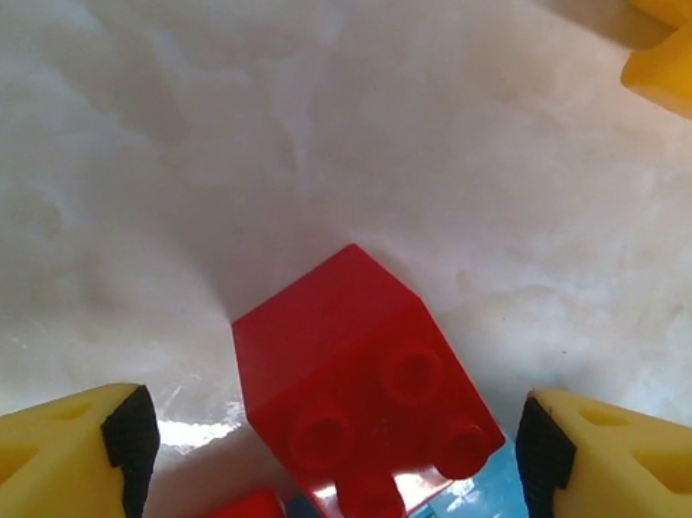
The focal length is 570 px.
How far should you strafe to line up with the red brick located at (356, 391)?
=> 3 millimeters right
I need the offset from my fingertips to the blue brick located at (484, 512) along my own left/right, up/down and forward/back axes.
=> 34 millimeters right, 47 millimeters down and 16 millimeters forward
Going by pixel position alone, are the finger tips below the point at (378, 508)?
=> no
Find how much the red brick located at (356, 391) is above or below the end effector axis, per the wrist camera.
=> 8 millimeters up
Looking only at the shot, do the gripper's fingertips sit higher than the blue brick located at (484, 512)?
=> yes
